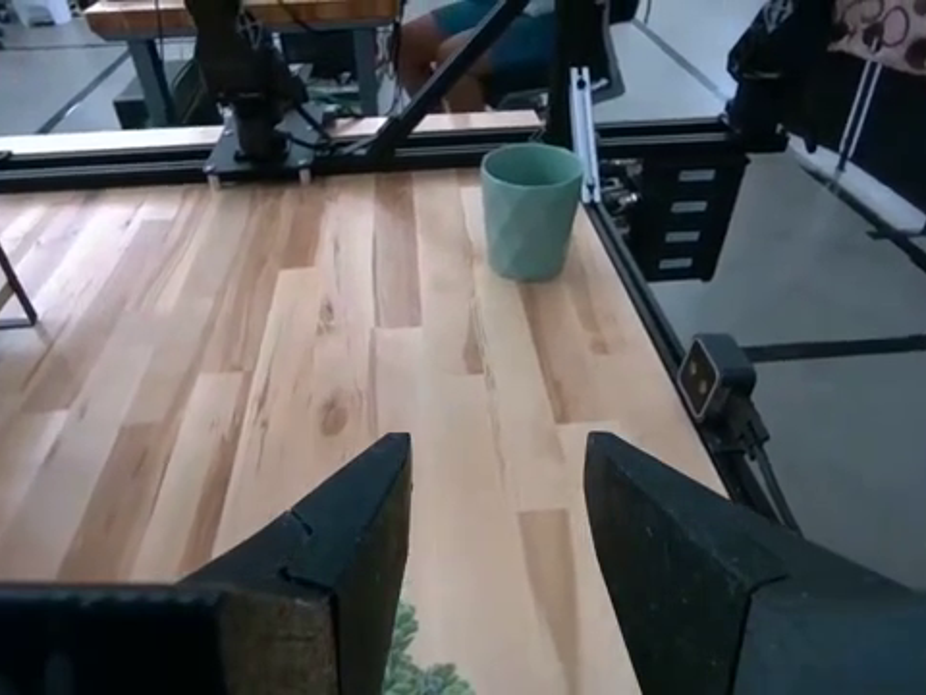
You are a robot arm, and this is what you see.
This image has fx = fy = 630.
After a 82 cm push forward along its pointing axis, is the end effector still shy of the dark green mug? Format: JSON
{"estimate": false}
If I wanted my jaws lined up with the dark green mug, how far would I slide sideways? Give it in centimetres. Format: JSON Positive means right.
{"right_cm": 6.8}
